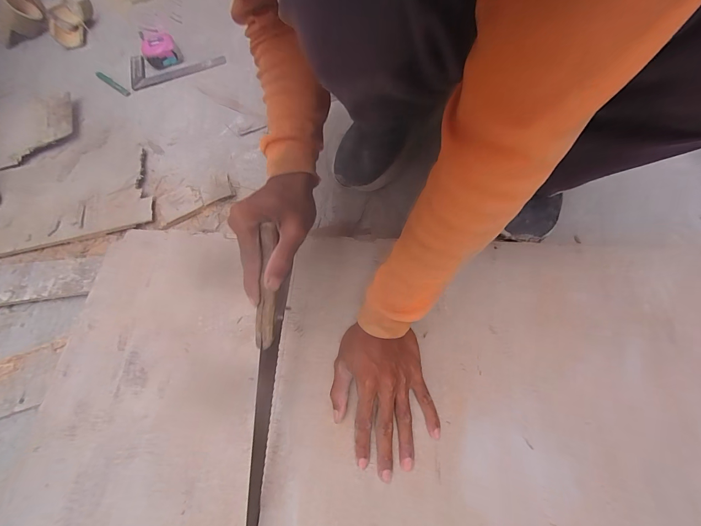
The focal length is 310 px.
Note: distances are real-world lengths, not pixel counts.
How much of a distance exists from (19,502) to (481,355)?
0.557m

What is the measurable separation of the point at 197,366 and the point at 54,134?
0.612m

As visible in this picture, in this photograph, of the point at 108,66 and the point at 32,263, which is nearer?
the point at 32,263

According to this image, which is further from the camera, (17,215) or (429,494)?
(17,215)

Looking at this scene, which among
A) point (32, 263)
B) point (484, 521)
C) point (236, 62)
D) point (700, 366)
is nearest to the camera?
point (484, 521)

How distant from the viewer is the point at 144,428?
37.8 cm

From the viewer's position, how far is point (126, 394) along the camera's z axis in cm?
39.2

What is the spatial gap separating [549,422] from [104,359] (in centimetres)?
55.7

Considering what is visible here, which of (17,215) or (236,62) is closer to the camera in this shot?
(17,215)

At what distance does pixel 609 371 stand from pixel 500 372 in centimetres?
12.7

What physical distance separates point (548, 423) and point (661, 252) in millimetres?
303

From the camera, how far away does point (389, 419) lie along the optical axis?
0.349 meters

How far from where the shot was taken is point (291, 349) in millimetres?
408

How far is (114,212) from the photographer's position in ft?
1.837

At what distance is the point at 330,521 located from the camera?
0.334 m

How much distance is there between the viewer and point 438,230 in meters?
0.254

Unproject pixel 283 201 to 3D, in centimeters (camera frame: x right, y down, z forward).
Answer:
(-6.8, -6.2, 31.8)

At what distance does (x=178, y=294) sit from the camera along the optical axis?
1.480 feet

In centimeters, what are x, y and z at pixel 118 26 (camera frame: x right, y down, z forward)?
(-59.3, -60.3, 80.1)

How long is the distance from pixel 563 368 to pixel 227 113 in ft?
2.436

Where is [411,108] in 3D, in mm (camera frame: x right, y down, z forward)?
(100, -252, 511)

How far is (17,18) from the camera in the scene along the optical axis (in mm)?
765

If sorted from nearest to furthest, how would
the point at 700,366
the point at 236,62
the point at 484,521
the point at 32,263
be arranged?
the point at 484,521 < the point at 700,366 < the point at 32,263 < the point at 236,62
